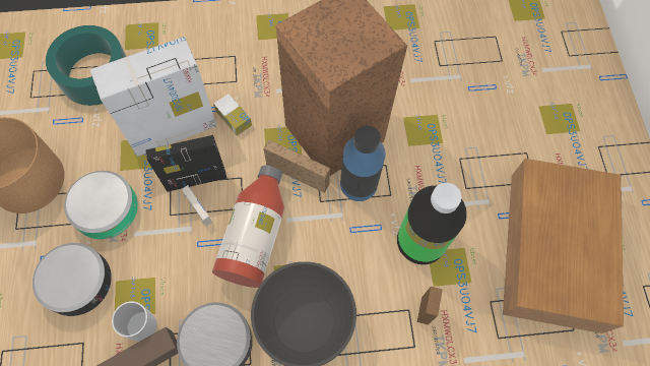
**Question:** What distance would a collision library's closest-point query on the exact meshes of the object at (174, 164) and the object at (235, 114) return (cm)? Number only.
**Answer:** 5.3

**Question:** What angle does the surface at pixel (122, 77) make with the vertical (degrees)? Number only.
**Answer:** 90

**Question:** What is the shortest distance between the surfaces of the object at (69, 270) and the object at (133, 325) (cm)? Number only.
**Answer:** 4.0

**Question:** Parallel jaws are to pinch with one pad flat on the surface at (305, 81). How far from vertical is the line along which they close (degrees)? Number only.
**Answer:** 90

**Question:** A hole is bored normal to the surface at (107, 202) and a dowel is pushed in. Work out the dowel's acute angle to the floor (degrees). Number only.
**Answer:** 90

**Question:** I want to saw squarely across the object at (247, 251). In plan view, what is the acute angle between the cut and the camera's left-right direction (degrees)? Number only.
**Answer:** 12

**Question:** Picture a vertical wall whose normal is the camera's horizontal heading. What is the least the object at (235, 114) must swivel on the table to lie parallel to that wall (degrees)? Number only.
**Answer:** 50

